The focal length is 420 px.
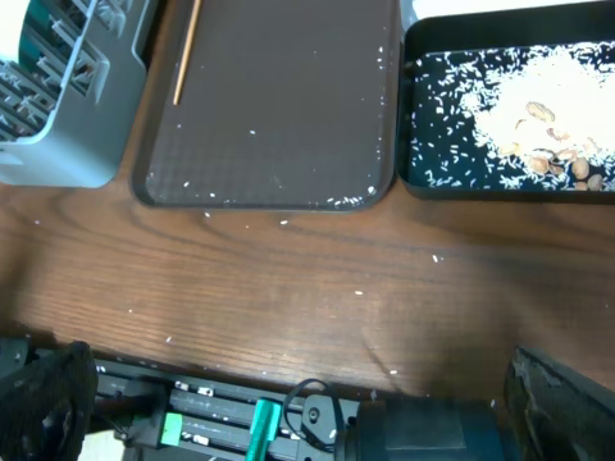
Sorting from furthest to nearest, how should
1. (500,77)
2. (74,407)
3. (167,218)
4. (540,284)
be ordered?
(167,218) > (500,77) > (540,284) > (74,407)

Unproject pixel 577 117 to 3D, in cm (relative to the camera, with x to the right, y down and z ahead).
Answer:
(24.1, -10.1, 37.5)

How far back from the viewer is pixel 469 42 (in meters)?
0.422

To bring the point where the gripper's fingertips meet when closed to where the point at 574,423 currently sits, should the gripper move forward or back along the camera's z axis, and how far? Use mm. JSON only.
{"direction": "back", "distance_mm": 21}

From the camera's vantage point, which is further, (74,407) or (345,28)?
(345,28)

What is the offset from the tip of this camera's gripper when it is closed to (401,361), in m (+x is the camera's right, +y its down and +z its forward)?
(0.082, 0.076, 0.256)

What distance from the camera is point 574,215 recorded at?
13.88 inches

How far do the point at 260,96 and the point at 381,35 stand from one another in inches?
5.91

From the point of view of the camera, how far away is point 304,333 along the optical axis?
0.379 metres

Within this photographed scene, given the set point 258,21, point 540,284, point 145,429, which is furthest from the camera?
point 258,21

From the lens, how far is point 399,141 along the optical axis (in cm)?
40.1

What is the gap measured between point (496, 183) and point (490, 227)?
4.1cm

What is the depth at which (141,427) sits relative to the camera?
37.1 cm

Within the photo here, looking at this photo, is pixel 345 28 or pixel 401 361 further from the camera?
pixel 345 28

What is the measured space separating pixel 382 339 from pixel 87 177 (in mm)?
379

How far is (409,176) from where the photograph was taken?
40.1cm

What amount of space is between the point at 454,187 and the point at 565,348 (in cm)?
15.4

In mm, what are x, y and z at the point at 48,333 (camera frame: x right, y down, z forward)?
(-288, 114, 450)

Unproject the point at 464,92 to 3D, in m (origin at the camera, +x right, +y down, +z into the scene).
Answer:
(0.154, -0.136, 0.412)

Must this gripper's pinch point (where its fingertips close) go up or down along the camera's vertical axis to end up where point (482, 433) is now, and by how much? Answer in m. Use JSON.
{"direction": "down", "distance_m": 0.059}

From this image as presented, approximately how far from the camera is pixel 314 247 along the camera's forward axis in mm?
403

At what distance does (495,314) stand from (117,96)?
1.553 feet

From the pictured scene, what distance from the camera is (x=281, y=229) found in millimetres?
418

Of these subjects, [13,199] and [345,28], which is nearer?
[345,28]

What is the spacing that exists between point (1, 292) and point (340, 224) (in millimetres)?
416

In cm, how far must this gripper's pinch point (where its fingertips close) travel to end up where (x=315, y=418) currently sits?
27.7

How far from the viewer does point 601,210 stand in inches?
13.72
